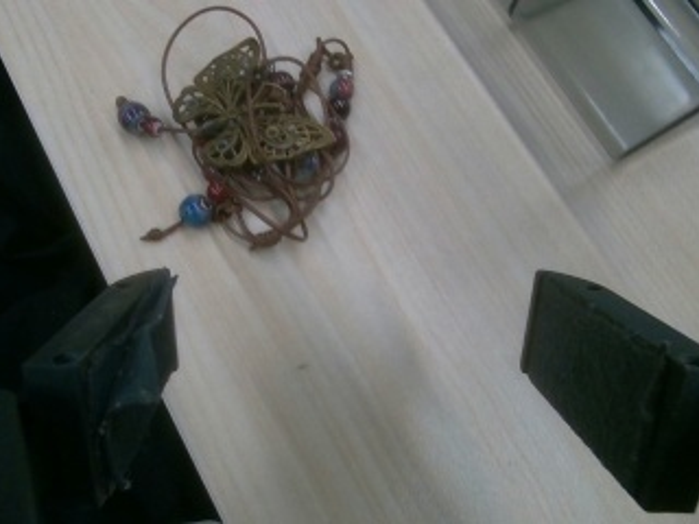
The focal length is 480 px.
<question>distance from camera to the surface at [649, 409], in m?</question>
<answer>0.069</answer>
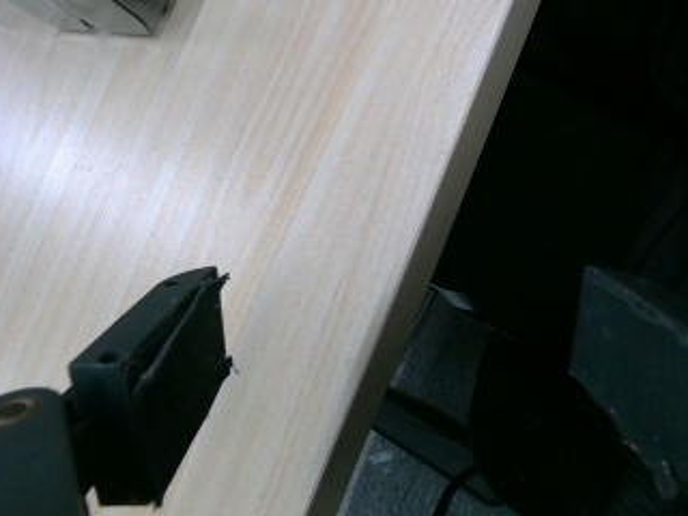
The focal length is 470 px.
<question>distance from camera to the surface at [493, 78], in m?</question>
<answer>0.127</answer>
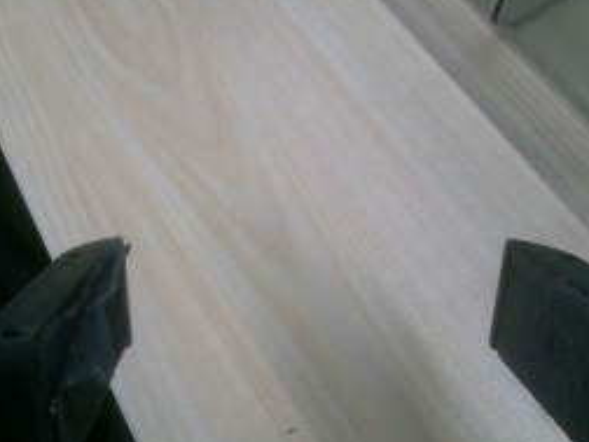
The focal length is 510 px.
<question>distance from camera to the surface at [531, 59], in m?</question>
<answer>0.166</answer>
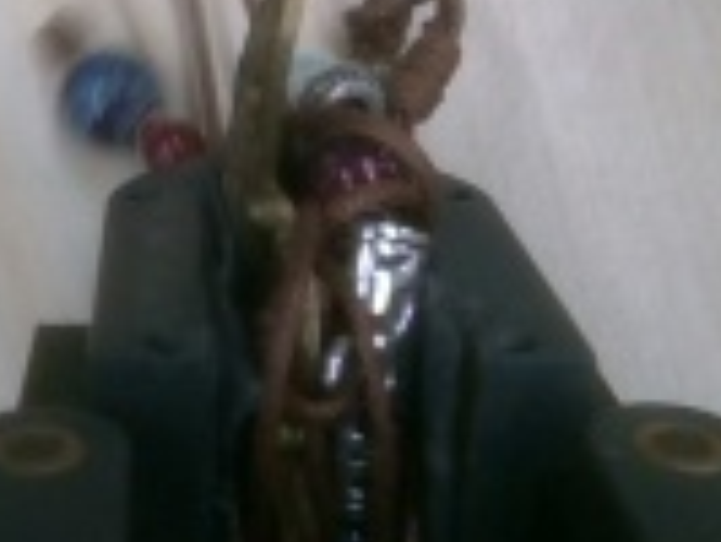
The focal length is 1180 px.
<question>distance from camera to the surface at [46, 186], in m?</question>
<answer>0.113</answer>
